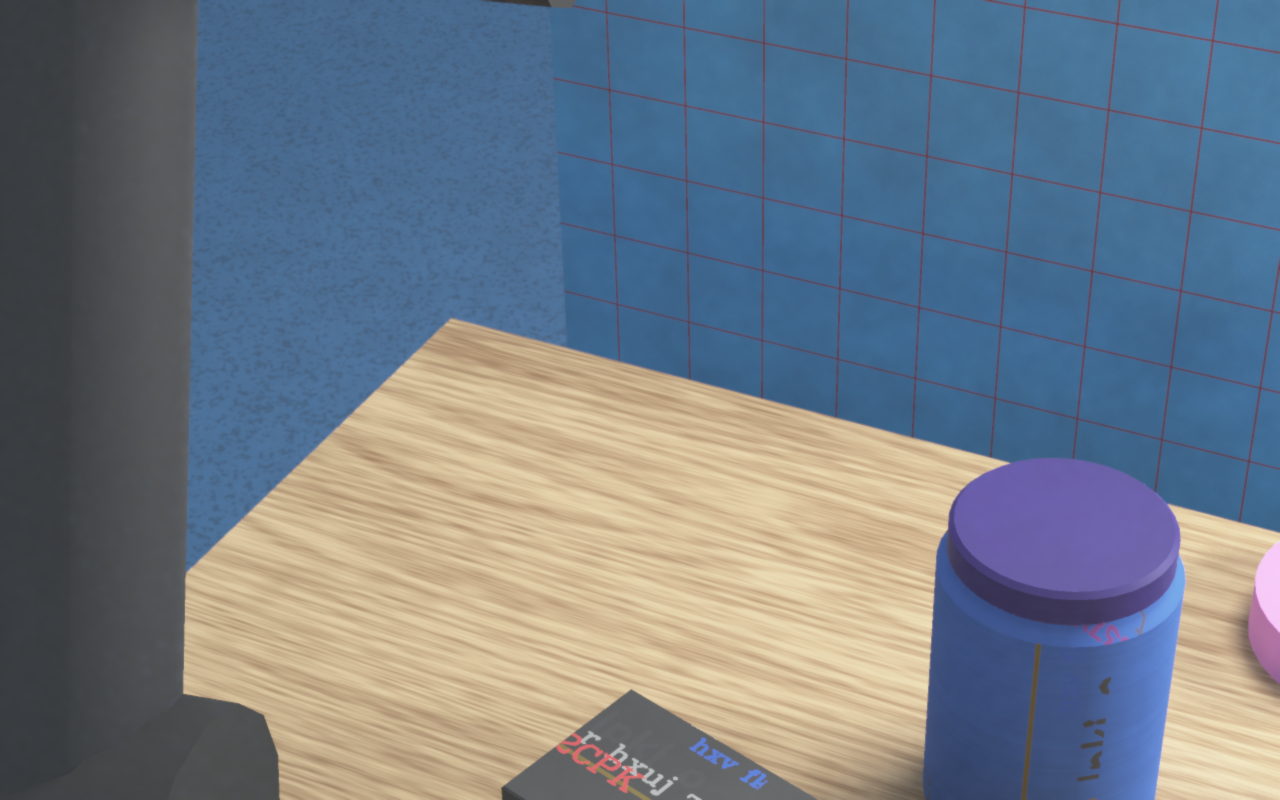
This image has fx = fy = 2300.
[INFO] distance between the surface at (556, 647) and the jar at (1052, 636) (inches): 10.0
[INFO] the jar at (1052, 636) distance from viewpoint (inches): 31.0
[INFO] the surface at (556, 647) distance to camera (inches): 38.1
[INFO] camera-nearest of the surface at (1187, 665) and the surface at (99, 701): surface at (99, 701)
[INFO] depth of the surface at (472, 225) (inches): 109.8
[INFO] closer one (the surface at (92, 371), the surface at (534, 744)): surface at (92, 371)
